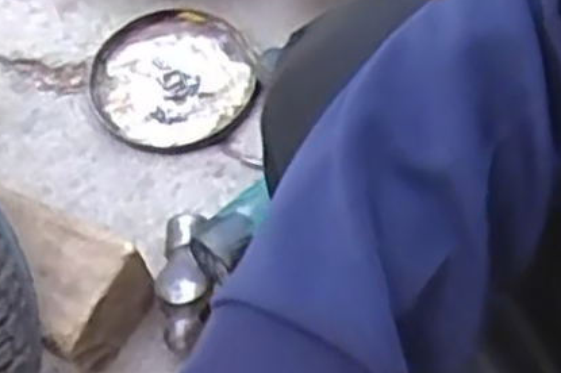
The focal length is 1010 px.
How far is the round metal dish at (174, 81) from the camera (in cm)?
90.6
